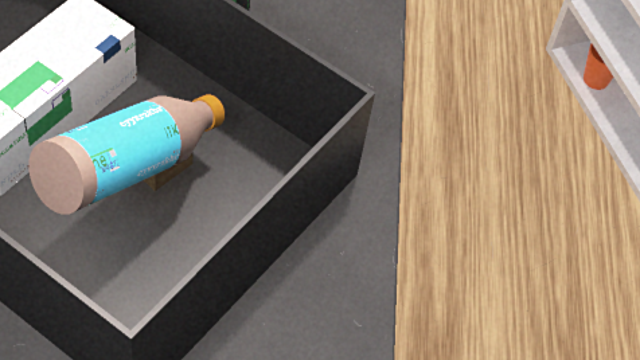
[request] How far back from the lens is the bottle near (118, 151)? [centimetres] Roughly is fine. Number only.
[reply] 96
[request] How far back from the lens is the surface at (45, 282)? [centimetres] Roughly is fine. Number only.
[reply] 92
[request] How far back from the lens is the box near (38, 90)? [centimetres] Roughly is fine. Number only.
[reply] 105
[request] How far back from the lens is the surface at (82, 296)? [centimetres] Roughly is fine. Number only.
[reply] 90
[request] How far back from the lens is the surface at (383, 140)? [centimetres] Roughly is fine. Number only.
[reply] 115
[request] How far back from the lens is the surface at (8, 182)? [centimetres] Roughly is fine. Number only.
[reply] 107
